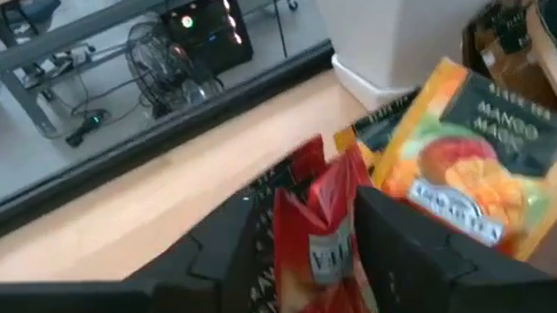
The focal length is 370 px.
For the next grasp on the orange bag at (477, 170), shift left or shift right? right
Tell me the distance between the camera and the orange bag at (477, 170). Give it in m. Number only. 0.14
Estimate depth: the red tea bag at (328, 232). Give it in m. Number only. 0.10
